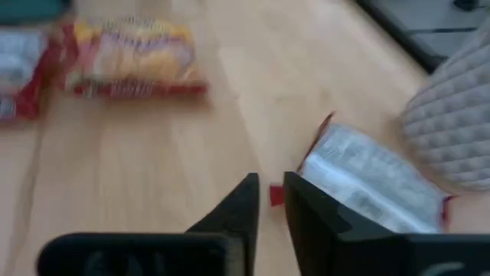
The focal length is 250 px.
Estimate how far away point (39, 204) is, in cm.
18.9
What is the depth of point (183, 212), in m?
0.202
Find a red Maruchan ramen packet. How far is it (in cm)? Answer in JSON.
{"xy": [130, 57], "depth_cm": 23.4}
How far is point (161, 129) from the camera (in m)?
0.246
